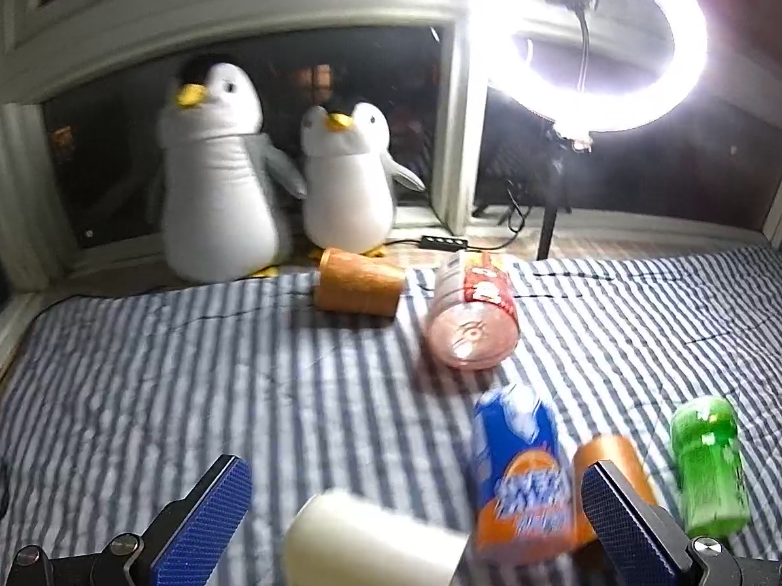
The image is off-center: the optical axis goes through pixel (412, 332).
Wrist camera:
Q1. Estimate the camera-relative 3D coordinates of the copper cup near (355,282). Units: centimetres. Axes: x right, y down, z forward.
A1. (-6.2, -5.8, 39.5)

